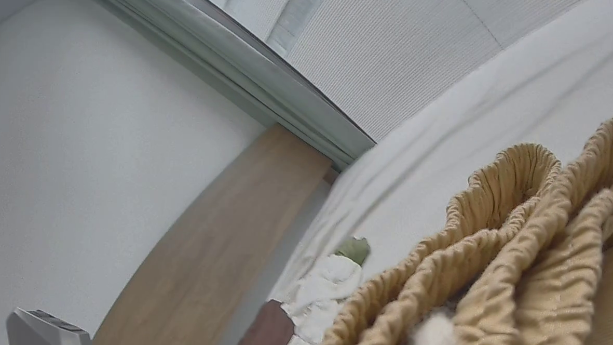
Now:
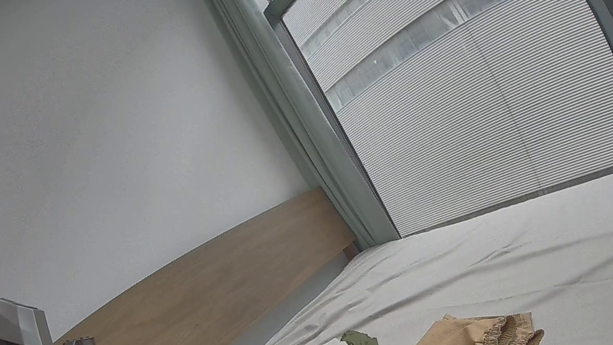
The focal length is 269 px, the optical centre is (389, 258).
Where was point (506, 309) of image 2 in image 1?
[501, 146]
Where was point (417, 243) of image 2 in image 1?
[392, 139]
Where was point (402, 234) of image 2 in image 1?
[377, 139]
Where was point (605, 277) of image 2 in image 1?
[606, 76]
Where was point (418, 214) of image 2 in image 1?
[389, 116]
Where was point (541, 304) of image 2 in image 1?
[539, 125]
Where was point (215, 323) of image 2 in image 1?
[214, 293]
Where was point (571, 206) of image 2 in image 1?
[544, 39]
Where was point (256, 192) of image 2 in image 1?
[212, 153]
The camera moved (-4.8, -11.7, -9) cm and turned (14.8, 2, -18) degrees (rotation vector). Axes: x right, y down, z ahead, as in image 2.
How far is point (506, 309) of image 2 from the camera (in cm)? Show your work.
In image 1: (501, 146)
Lens distortion: too large to triangulate
Depth ≈ 52.6 cm
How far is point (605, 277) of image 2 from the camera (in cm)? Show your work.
In image 1: (606, 76)
Lens distortion: too large to triangulate
Depth ≈ 43.3 cm
